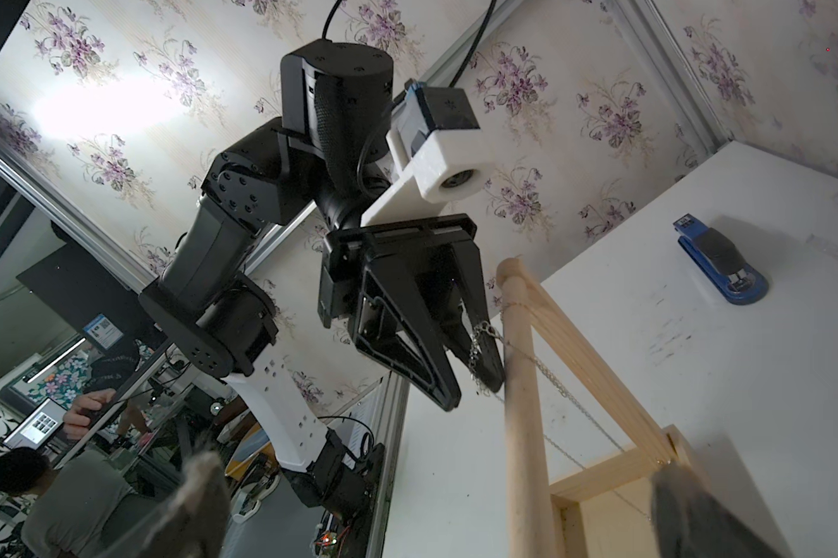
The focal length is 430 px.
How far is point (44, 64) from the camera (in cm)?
76.7
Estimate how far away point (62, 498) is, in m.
1.98
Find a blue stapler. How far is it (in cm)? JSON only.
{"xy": [720, 258], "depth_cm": 44.9}
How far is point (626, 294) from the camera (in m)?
0.59
